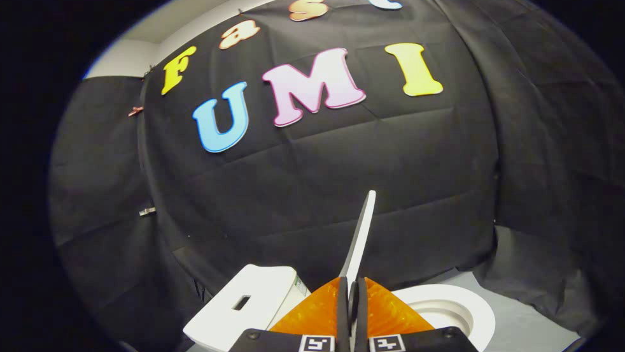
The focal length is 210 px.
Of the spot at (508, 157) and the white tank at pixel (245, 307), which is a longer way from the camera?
the spot at (508, 157)

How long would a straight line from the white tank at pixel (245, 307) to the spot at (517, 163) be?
roughly 1123 millimetres

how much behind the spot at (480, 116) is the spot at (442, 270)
roughly 124 millimetres

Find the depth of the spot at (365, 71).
roughly 737 millimetres

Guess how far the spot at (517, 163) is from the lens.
roughly 566 millimetres

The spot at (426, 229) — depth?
roughly 735 millimetres

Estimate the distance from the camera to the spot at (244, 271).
roughly 544 millimetres

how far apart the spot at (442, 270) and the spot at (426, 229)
roughly 321 millimetres

